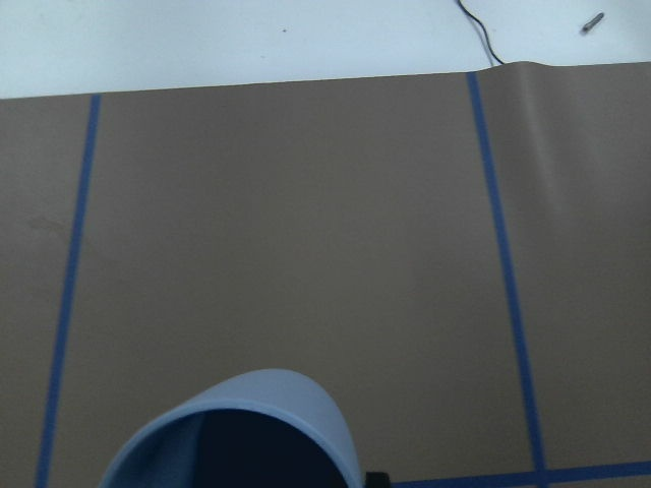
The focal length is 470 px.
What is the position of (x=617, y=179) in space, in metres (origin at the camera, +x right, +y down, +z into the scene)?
(0.280, -0.065, 0.452)

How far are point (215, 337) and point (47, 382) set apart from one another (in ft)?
0.500

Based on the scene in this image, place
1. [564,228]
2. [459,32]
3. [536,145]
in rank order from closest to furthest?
[564,228] < [536,145] < [459,32]

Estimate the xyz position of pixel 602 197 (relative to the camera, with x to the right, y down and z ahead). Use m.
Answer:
(0.262, -0.047, 0.448)

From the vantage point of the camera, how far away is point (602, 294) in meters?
0.419

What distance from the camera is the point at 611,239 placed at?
43.5cm

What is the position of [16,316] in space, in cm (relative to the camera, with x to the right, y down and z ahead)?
(-28.7, 6.5, 43.7)

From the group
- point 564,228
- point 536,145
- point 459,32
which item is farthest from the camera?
point 459,32

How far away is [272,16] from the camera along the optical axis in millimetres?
576

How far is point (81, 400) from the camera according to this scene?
0.411m

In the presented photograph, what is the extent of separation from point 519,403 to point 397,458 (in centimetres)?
11.2

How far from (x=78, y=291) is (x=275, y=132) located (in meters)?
0.243

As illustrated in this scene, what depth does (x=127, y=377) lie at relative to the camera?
0.415 meters

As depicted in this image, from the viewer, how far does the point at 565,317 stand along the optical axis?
41.4cm

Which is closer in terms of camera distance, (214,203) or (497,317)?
(497,317)

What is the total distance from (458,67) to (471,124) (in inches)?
4.11

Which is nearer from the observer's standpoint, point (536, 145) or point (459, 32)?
point (536, 145)

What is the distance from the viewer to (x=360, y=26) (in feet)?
1.858

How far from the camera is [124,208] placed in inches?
18.37

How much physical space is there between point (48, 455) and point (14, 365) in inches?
3.43

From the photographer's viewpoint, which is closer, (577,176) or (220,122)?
(577,176)

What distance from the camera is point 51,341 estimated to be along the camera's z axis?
42.8 centimetres
